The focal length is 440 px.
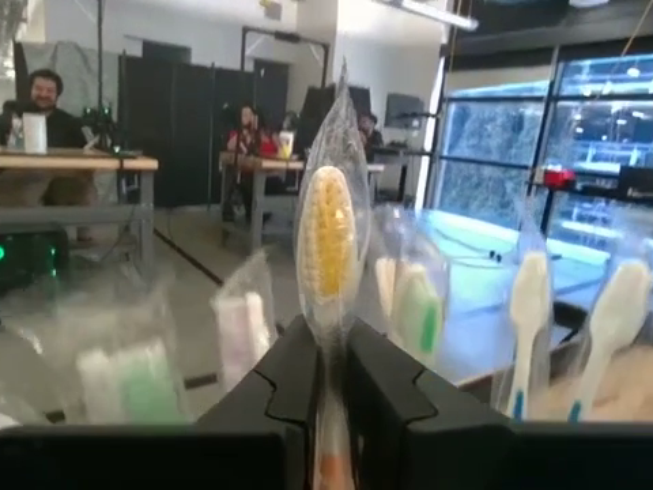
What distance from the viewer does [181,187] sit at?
4.556m

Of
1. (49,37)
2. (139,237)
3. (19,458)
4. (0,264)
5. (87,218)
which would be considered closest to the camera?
(19,458)

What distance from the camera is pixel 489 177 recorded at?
16.920 feet

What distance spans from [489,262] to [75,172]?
11.086ft

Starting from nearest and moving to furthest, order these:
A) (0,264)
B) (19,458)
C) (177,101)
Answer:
1. (19,458)
2. (0,264)
3. (177,101)

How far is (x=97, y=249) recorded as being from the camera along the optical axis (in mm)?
3099

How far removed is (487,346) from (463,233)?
8.664 ft

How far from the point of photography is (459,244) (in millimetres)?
4516

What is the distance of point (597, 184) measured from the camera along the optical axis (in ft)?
12.340

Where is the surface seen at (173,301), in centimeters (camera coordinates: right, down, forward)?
(-94.3, 34.8, 263.6)

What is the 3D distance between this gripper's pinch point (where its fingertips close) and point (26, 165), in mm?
2683

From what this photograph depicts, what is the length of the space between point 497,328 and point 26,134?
2.923 metres

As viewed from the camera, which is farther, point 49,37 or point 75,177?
point 49,37

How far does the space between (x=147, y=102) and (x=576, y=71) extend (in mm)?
4199

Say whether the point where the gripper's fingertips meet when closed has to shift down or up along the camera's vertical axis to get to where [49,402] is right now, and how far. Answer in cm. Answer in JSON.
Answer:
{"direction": "down", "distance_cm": 61.5}

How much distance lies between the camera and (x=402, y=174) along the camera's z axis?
4.926 meters

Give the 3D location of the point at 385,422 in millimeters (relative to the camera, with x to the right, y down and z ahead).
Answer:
(9, 27, 66)

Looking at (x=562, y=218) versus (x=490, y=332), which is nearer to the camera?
(x=490, y=332)

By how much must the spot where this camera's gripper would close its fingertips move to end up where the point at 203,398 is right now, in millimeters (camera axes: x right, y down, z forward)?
(-514, 618, 1679)

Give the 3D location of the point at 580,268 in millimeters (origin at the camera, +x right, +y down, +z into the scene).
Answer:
(2186, 208, 3996)

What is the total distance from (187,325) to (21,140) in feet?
4.966

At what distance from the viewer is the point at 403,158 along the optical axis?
4.336 metres

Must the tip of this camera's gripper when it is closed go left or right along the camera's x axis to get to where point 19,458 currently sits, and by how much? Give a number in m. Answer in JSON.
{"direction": "left", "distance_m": 0.024}

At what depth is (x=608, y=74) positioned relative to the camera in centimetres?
430.7

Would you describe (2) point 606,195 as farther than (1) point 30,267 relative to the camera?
Yes

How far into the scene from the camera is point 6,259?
2158 mm

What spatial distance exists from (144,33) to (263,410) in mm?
4931
